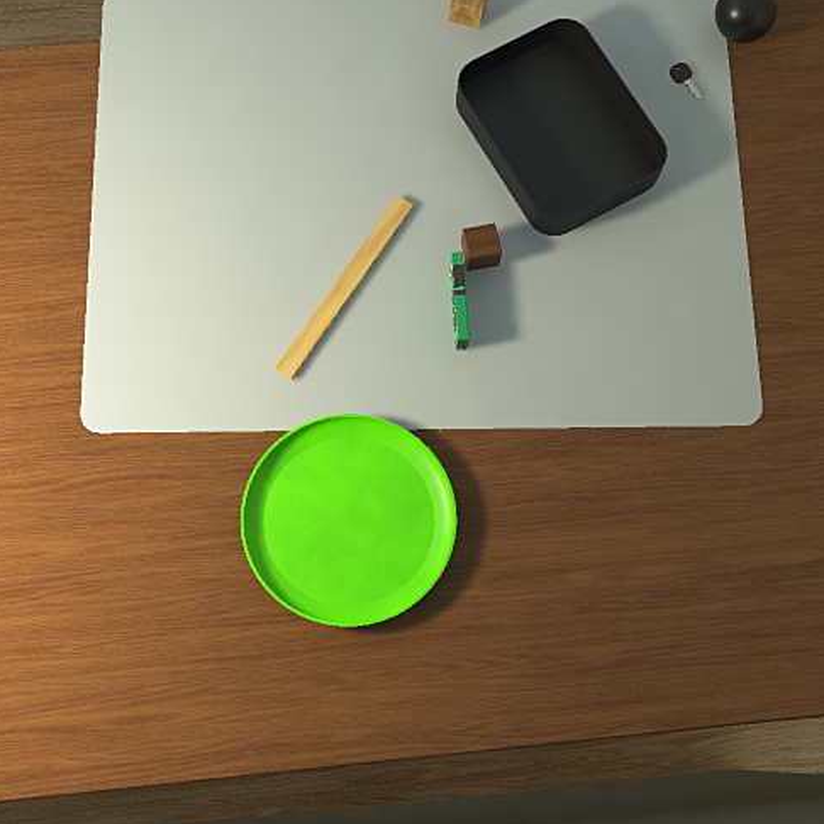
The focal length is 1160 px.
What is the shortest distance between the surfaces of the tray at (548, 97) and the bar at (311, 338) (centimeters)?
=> 8.6 centimetres
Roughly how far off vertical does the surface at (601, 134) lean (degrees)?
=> 90°
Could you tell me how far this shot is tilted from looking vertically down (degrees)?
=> 16°
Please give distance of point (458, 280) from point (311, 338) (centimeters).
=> 14.0 centimetres
